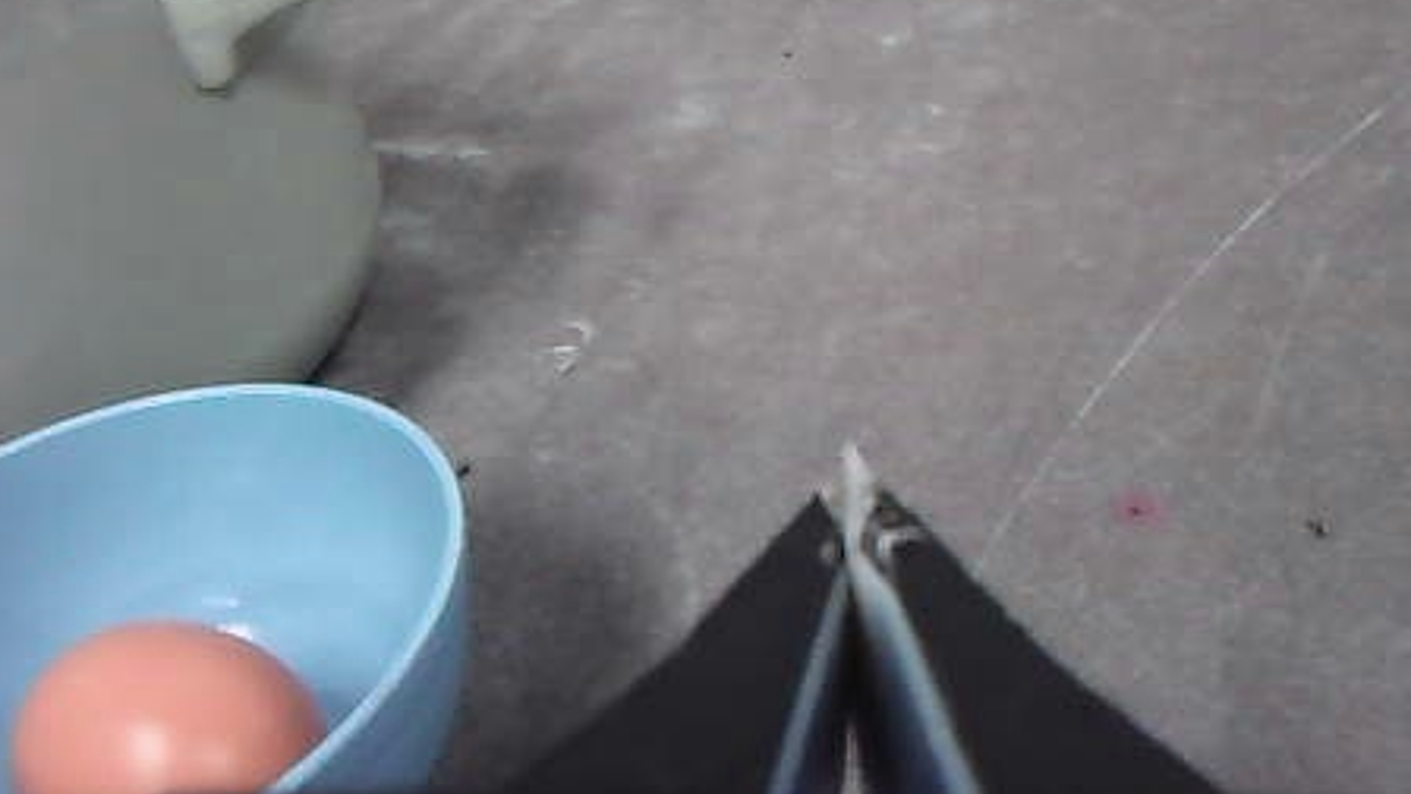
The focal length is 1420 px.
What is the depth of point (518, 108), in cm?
51.7
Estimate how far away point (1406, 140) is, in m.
0.428
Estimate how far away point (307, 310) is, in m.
0.345
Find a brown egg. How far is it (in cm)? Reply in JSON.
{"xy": [165, 719], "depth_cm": 23.6}
